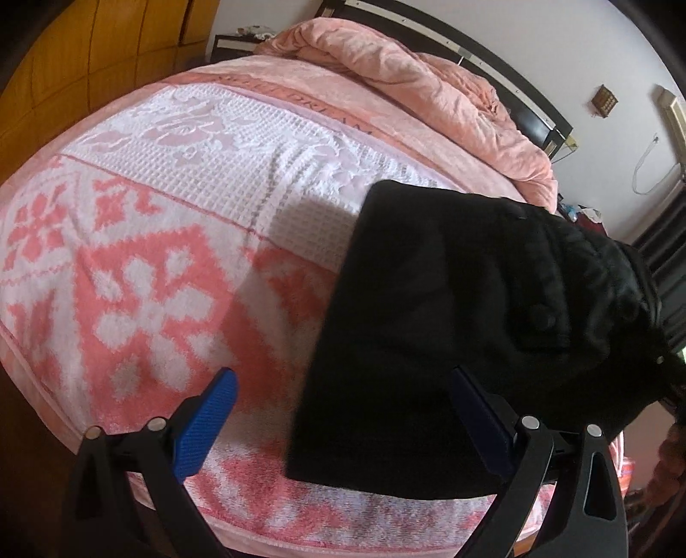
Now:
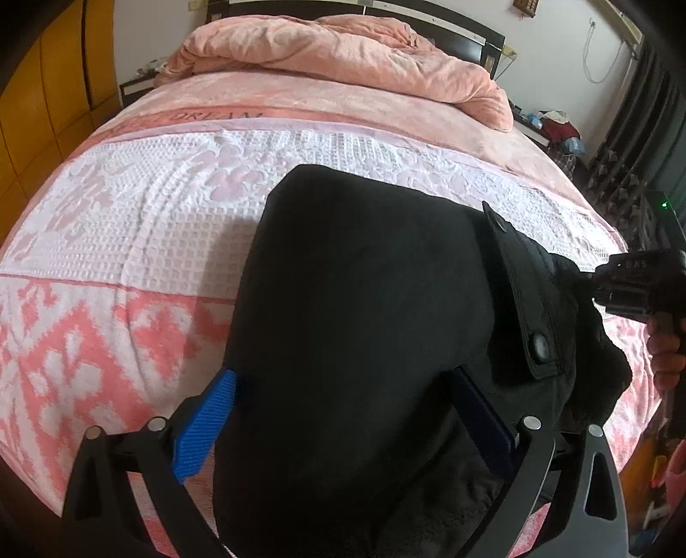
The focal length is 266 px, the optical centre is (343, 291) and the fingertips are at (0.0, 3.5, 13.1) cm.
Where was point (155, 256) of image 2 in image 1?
[289, 220]
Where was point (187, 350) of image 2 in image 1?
[318, 312]
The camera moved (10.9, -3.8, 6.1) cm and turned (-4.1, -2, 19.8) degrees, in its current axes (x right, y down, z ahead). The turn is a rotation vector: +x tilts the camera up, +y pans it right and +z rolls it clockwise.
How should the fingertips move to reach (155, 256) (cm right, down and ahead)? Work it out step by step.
Match in image 1: (289, 220)
Lens distortion: too large to triangulate
Depth by eye ≈ 20.8 cm
Right of the camera ≈ -18.1 cm
Down from the camera ≈ -3.4 cm
From the fingertips = (right, down, depth) - fingertips = (-18.1, -3.4, 20.8) - (0.0, 3.5, 13.1) = (-18.1, -6.9, 7.7) cm
Between the fingers? no
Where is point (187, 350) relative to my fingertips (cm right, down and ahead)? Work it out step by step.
Match in image 1: (318, 312)
Lens distortion: too large to triangulate
Depth by eye ≈ 17.2 cm
Right of the camera ≈ -11.8 cm
Down from the camera ≈ 4.4 cm
From the fingertips = (right, down, depth) - fingertips = (-11.8, 4.4, 17.2) - (0.0, 3.5, 13.1) = (-11.8, 0.9, 4.1) cm
Between the fingers? no
